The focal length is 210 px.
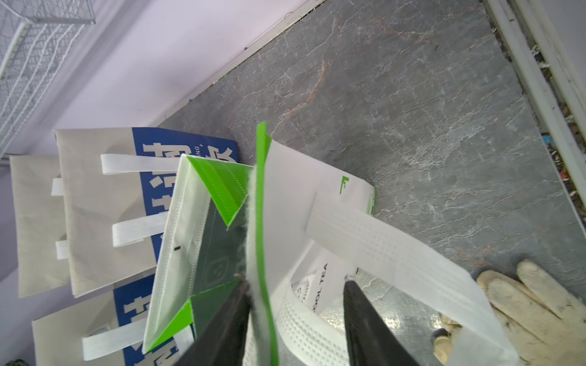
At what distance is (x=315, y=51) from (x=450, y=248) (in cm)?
37.3

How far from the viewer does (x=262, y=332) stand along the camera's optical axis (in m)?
0.081

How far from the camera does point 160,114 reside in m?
0.610

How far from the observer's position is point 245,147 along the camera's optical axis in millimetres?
454

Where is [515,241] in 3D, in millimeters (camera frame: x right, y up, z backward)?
(271, -73, -251)

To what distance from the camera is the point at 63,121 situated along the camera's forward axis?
1.750 feet

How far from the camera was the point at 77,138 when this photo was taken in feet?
0.885

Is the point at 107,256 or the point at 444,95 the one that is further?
the point at 444,95

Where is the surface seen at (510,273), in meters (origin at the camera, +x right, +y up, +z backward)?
(0.266, -0.111, -0.252)

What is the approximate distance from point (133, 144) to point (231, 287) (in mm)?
276

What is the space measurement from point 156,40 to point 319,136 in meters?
0.366

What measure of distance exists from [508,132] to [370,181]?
175mm

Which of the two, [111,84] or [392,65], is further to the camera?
[111,84]

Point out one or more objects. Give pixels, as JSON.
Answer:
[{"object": "work glove", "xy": [539, 301]}, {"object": "green takeout bag", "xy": [285, 189]}]

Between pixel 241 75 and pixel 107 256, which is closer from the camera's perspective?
pixel 107 256

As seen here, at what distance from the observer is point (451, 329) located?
0.871 feet

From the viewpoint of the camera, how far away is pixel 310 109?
38.5cm

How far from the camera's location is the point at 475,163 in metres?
0.272
